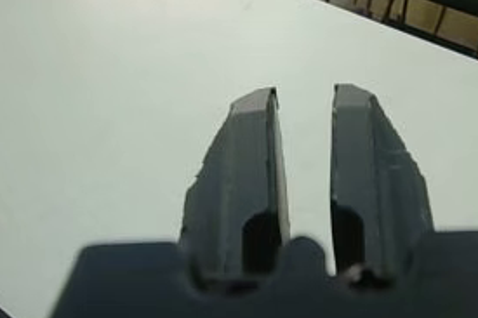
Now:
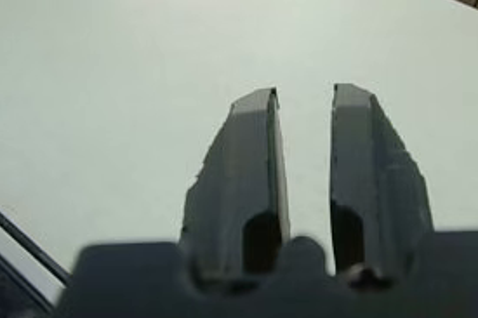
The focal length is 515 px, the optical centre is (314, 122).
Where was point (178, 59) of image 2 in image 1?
[150, 115]
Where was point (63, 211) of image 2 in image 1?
[44, 283]
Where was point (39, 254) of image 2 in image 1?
out of view
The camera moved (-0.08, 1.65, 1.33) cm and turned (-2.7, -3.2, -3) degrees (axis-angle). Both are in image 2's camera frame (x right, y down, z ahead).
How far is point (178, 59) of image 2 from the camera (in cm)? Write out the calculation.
Same point in image 1: (150, 115)
Lens distortion: small
Without the rotation = (150, 115) rotated by (2.7, 3.2, 3) degrees = (182, 83)
Shift in y = 83 - 59 = 24 px
Pixels from centre = 83 - 122 = -39 px
Depth = (focal length * move down - pixels from centre * move ahead) / shift = (515 * 1.65 - (-39) * 1.33) / 24 = (849.75 - (-51.87)) / 24 = 901.62 / 24 = 37.6 cm
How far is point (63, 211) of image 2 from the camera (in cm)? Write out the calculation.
Same point in image 1: (44, 283)
Lens distortion: small
Without the rotation = (44, 283) rotated by (2.7, 3.2, 3) degrees = (76, 240)
Shift in y = 240 - 211 = 29 px
Pixels from centre = 240 - 122 = 118 px
Depth = (focal length * move down - pixels from centre * move ahead) / shift = (515 * 1.65 - 118 * 1.33) / 29 = (849.75 - 156.94) / 29 = 692.81 / 29 = 23.9 cm
